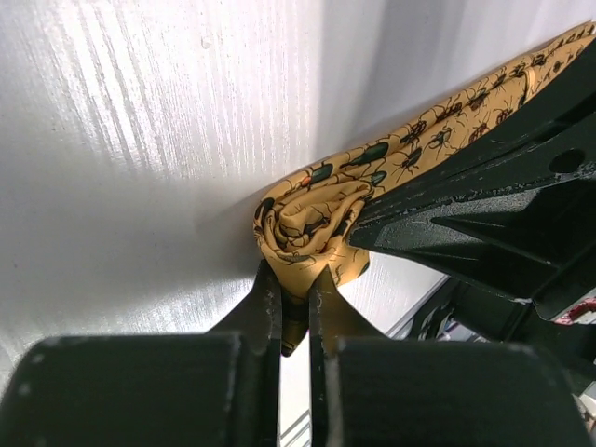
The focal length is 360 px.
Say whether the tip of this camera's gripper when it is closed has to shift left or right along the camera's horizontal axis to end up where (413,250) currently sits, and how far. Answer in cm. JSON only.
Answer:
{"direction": "right", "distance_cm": 5.1}

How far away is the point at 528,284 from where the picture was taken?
14.0cm

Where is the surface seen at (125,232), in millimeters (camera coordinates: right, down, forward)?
(-42, 0, 89)

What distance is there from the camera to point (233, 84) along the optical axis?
9.3 cm

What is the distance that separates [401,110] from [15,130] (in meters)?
0.149

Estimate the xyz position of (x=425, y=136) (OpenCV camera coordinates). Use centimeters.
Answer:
(6.9, -4.9, 18.3)

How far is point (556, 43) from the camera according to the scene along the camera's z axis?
0.276m

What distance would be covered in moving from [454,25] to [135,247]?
0.175m

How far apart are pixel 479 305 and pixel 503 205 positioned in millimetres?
314

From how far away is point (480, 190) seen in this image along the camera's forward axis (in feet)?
0.406

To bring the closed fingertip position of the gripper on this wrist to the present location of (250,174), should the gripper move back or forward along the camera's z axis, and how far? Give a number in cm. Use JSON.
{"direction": "back", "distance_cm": 3.7}

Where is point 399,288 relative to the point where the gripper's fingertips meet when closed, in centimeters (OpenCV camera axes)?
(8.7, 2.9, 13.6)

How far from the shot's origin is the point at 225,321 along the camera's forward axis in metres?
0.081

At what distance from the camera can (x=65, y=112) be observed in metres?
0.069

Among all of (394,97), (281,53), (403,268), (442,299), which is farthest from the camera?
(442,299)

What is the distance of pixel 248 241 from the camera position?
4.94 inches

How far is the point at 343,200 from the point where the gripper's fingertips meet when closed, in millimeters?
38

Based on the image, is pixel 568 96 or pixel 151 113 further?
pixel 568 96

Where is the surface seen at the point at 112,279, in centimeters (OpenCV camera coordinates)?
(-4.7, 1.3, 9.2)

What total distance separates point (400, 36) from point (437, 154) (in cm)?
6.9

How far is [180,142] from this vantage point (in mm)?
90

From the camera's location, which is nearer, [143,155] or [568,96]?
[143,155]

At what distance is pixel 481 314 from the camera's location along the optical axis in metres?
0.387

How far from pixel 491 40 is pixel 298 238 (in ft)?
0.601

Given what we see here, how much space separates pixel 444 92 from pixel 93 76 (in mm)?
179

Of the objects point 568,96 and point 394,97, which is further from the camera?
point 394,97

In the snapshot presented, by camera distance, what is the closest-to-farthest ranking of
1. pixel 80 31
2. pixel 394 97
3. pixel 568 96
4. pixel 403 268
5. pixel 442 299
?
pixel 80 31, pixel 568 96, pixel 394 97, pixel 403 268, pixel 442 299
